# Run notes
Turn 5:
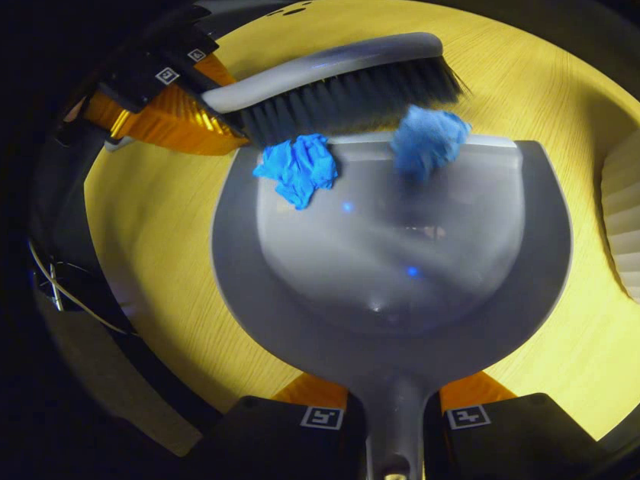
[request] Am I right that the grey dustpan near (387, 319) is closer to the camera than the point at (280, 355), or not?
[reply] No.
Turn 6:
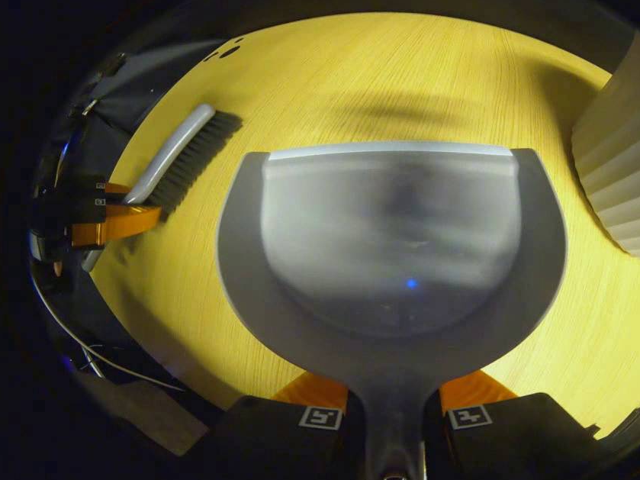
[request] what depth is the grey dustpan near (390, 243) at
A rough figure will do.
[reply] 15 centimeters.
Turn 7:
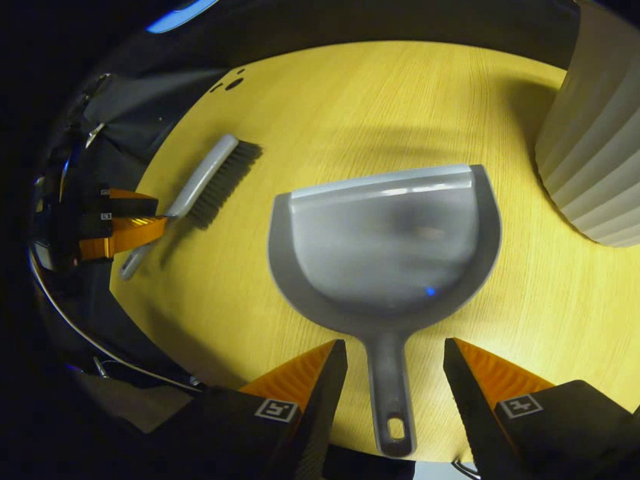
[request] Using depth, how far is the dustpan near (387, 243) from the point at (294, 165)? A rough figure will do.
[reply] roughly 14 centimeters
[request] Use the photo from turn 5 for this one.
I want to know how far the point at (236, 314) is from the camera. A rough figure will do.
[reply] Estimated at 12 centimeters.
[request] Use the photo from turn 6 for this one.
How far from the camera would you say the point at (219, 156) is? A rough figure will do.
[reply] 23 centimeters from the camera.
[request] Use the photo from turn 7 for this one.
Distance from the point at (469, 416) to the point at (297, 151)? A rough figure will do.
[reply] Looks like 29 centimeters.
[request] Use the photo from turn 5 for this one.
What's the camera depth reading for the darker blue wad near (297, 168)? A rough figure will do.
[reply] 15 centimeters, roughly.
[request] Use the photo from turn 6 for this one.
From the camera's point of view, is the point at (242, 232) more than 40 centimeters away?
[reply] No.
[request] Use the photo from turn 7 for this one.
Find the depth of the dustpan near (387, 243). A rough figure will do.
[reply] I'd estimate 19 centimeters.
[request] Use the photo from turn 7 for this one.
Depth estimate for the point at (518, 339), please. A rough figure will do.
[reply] Estimated at 14 centimeters.
